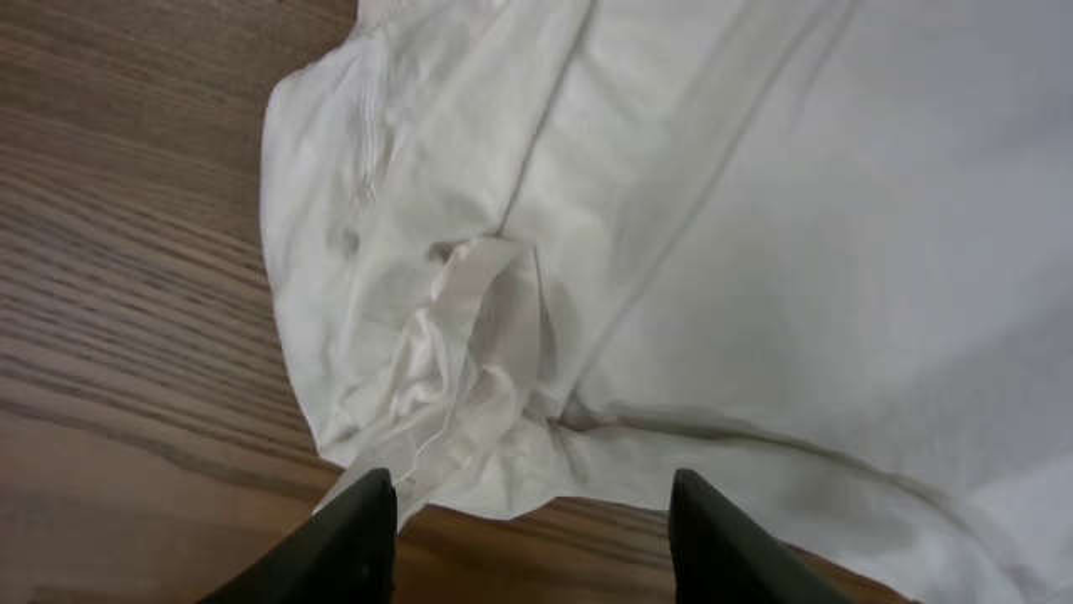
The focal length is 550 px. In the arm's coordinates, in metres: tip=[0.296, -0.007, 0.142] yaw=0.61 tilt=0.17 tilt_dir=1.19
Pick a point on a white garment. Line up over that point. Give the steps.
White garment: at (673, 225)
Spot straight below the gripper: (487, 261)
Offset right in the picture: about 0.084 m
Offset up in the picture: about 0.012 m
Picture right, in the arm's axes = (cos(yaw), sin(yaw)) = (cos(0.61), sin(0.61)) = (0.820, 0.573)
Picture up, in the arm's axes = (-sin(yaw), cos(yaw)) = (-0.573, 0.820)
Move = offset right * picture right + offset up * picture up = 0.084 * (0.820, 0.573) + 0.012 * (-0.573, 0.820) = (0.062, 0.058) m
Goal = tip + move = (0.296, -0.007) + (0.062, 0.058) = (0.358, 0.051) m
Length of the move = sqrt(0.062^2 + 0.058^2) = 0.085 m
Already lined up (within 0.02 m)? 0.085 >= 0.02, so no
